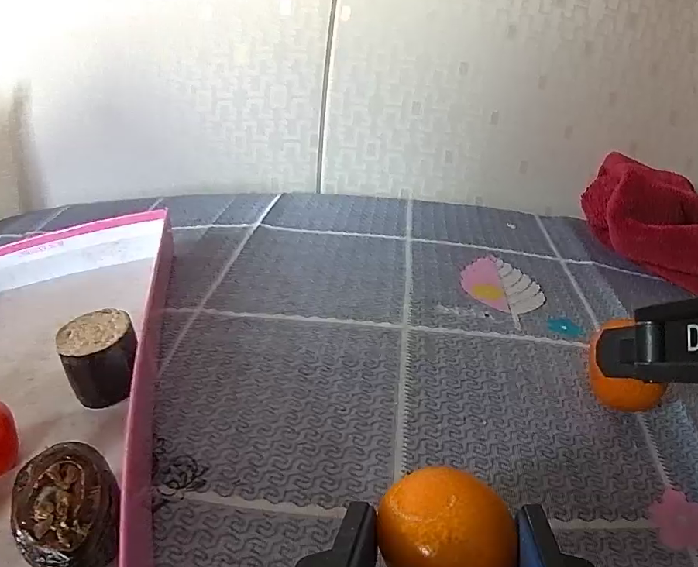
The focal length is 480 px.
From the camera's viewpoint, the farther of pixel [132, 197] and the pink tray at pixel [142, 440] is pixel [132, 197].
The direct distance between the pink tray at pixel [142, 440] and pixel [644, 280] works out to 32.2 cm.
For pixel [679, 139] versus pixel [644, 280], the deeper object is pixel [679, 139].
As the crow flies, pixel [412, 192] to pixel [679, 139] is 24.7 cm.
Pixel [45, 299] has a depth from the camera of 25.1 cm.
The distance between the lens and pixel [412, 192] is 40.0 cm.
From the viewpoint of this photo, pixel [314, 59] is 35.1 cm away.
